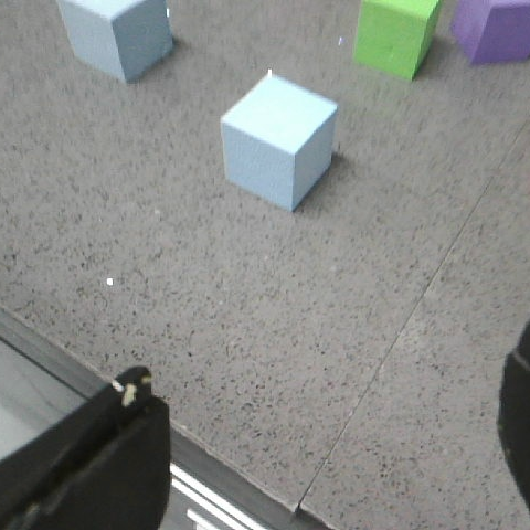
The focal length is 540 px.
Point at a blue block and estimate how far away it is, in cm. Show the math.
Position in the image: (279, 129)
Edges: (250, 191), (301, 89)
Span in the image = sqrt((301 - 250)^2 + (191 - 89)^2) = 114 px
True span ≈ 8.2 cm
Distance = focal length * true span / span in the image = 540 * 8.2 / 114 = 38.8 cm
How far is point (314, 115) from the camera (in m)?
0.376
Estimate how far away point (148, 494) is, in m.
0.106
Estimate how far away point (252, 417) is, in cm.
31.2
